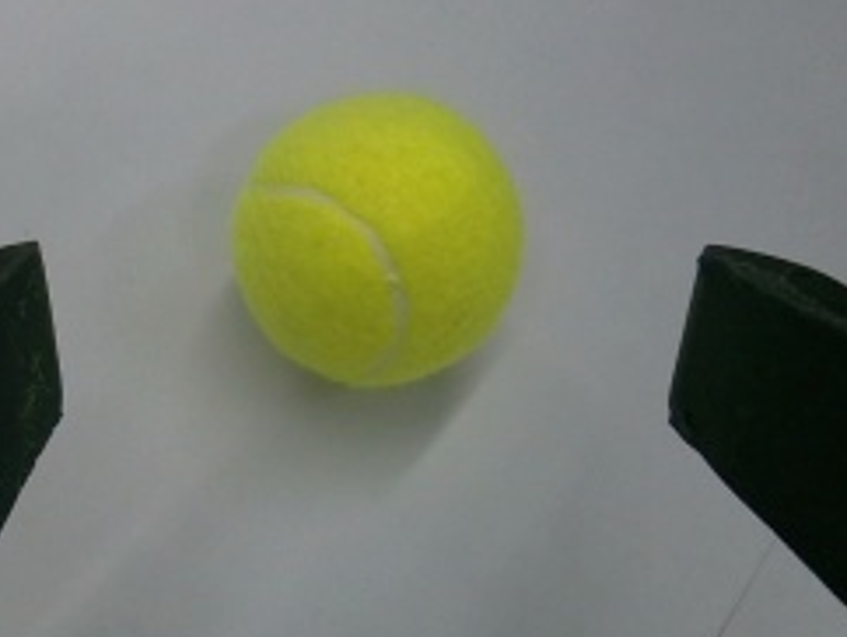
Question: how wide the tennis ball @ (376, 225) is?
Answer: Roughly 62 mm.

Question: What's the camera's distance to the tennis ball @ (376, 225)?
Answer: Roughly 148 mm.

